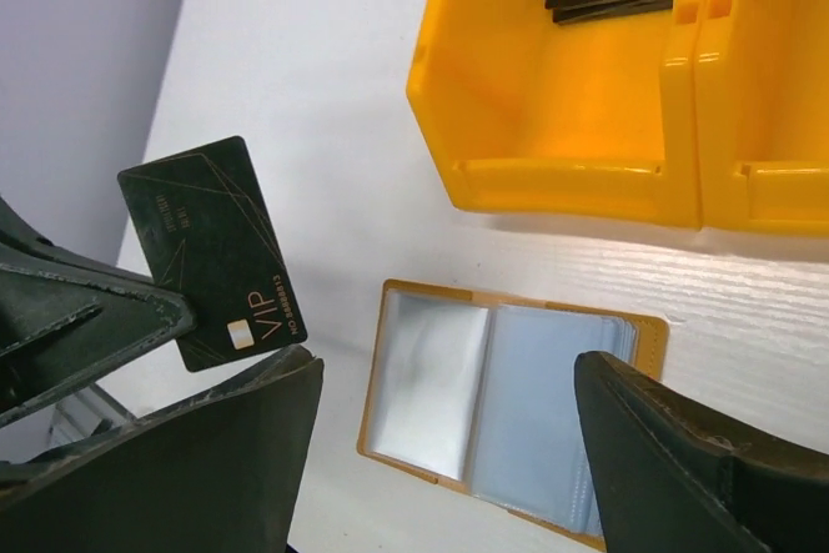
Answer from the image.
Where should a robot be, left or right of the dark credit card at (x=191, y=192), to push it away from the side edge of the picture it's nearest?
[a] left
[b] right
Answer:
a
If the image were rotated by four quarter turns, would the dark credit card at (x=191, y=192) sit on the left or right?
[a] left
[b] right
Answer:
a
